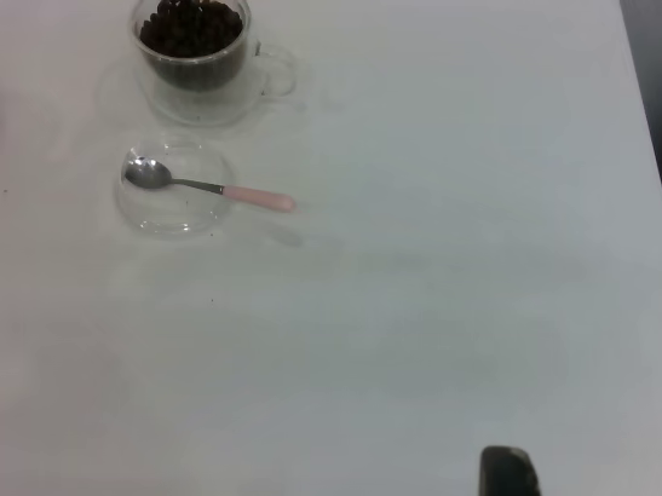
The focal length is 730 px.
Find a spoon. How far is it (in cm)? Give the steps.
Location: (149, 174)
Edges: (126, 168), (288, 211)
Span in the image = √((288 - 126)² + (211 - 168)²) = 168 px
Real span ≈ 12.8 cm
Depth = focal length × real span / span in the image = 730 × 12.8 / 168 = 55.6 cm
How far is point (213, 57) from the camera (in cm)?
53.0
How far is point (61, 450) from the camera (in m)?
0.462
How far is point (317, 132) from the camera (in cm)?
59.4
